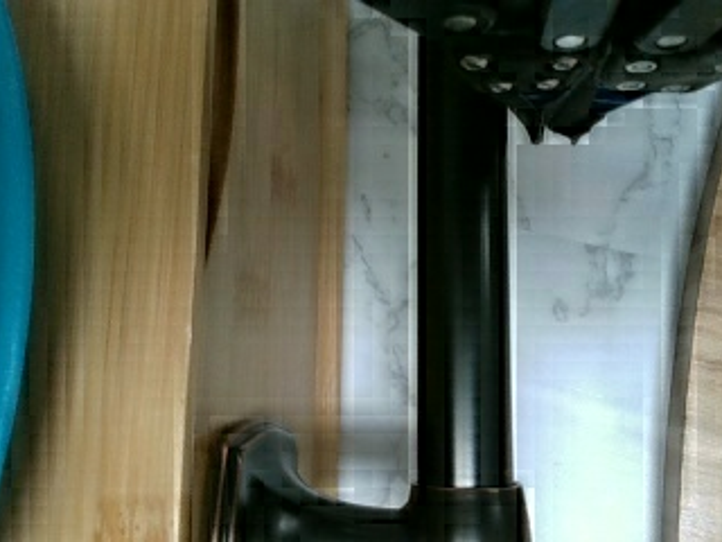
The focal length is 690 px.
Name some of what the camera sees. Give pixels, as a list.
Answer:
- bar (463,283)

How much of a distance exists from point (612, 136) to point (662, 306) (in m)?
0.055

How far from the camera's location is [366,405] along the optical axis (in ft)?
0.717

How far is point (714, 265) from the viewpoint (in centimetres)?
20.2

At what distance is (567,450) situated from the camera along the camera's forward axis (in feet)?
0.680

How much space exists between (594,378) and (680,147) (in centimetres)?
7.6

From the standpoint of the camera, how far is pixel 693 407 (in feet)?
0.649

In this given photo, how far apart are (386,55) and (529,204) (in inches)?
2.80

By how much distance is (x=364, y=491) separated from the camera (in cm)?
21.6

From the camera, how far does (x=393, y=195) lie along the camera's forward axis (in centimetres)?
22.9

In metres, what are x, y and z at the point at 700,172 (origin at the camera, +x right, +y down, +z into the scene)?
(0.104, -0.030, 0.206)

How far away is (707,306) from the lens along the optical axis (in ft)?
0.657

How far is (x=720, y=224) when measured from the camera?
7.99 inches

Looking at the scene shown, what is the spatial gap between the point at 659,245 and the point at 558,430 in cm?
6.5

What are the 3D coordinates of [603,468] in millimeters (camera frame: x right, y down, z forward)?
(72, 59, 204)
